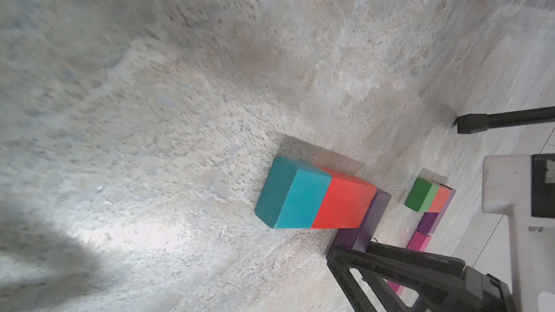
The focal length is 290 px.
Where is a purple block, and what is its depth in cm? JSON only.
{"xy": [352, 238], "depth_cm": 20.3}
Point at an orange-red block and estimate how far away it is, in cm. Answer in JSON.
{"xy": [350, 193], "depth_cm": 16.4}
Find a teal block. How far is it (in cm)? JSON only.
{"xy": [295, 188], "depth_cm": 12.9}
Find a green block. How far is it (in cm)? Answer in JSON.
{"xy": [424, 190], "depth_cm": 27.8}
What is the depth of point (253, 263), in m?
0.156
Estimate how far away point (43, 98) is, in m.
0.070
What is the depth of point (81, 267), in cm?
9.3
